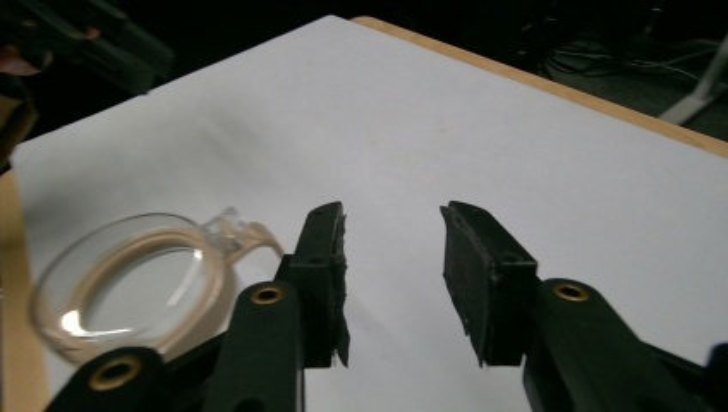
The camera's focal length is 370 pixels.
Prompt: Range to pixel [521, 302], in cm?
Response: About 7.1 centimeters from the camera.

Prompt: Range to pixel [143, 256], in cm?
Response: About 20.1 centimeters from the camera.

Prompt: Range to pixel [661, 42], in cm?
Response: About 165.8 centimeters from the camera.

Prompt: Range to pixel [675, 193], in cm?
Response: About 29.5 centimeters from the camera.

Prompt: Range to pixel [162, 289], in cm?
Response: About 18.4 centimeters from the camera.

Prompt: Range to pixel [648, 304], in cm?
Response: About 23.7 centimeters from the camera.

